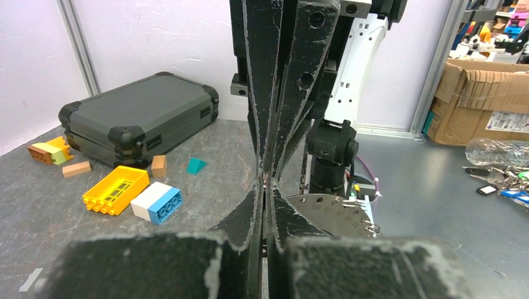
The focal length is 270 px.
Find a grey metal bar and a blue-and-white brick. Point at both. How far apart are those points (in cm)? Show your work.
Grey metal bar: at (72, 17), depth ~ 77.5 cm
Blue-and-white brick: at (158, 200), depth ~ 46.8 cm
Offset in the image plane ~ 60.8 cm
Depth offset = 77.5 - 46.8 = 30.7 cm
Total distance = sqrt(offset in the image plane**2 + depth offset**2) = sqrt(60.8**2 + 30.7**2) = 68.1 cm
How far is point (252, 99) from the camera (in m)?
0.163
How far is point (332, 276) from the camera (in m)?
0.031
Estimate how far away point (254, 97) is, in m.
0.161
